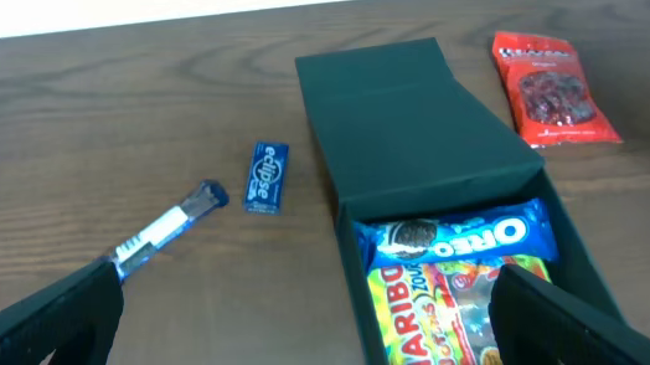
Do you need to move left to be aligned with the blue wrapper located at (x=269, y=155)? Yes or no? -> Yes.
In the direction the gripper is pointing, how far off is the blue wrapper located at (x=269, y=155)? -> 32.5 cm.
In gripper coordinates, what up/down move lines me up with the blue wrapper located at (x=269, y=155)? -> Down 13.9 cm.
